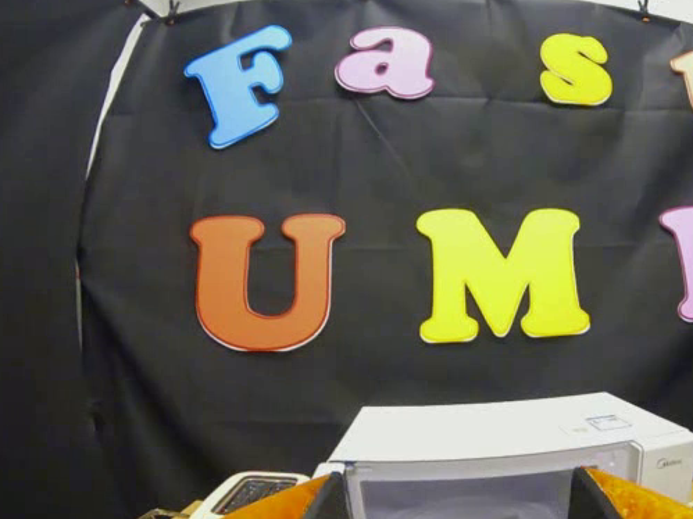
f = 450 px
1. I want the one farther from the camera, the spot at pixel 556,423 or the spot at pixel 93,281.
From the camera's viewpoint, the farther of the spot at pixel 556,423 and the spot at pixel 93,281 is the spot at pixel 93,281.
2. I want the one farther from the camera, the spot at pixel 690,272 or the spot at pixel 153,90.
From the camera's viewpoint, the farther of the spot at pixel 690,272 and the spot at pixel 153,90 is the spot at pixel 153,90.
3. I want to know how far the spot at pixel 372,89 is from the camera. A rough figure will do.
The spot at pixel 372,89 has a depth from the camera of 920 millimeters.
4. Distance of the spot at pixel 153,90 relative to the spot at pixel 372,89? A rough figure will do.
The distance from the spot at pixel 372,89 to the spot at pixel 153,90 is 550 millimeters.
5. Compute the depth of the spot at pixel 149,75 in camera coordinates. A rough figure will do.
The camera depth at the spot at pixel 149,75 is 978 millimeters.
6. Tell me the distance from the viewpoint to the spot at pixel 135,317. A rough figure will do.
The spot at pixel 135,317 sits 850 millimeters from the camera.
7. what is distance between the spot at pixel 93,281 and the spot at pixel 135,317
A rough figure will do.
The real-world distance between the spot at pixel 93,281 and the spot at pixel 135,317 is approximately 144 millimeters.
